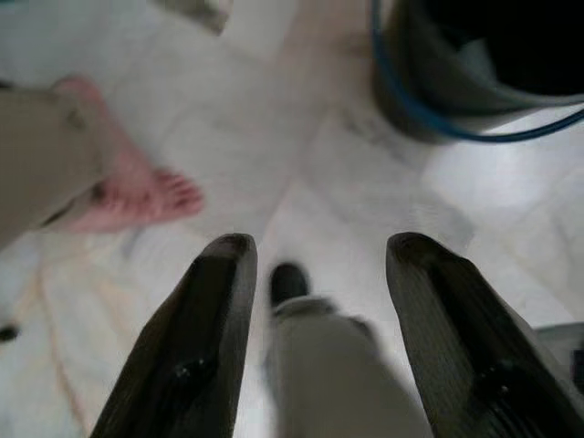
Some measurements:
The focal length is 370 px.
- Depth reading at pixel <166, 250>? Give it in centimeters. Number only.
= 63.8
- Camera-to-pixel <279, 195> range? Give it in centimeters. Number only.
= 64.5
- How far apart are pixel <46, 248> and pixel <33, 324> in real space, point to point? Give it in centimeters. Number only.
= 13.1
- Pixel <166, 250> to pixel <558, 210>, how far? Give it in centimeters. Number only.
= 69.5
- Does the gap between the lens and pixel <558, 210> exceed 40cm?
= yes
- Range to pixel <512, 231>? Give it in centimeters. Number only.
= 65.7
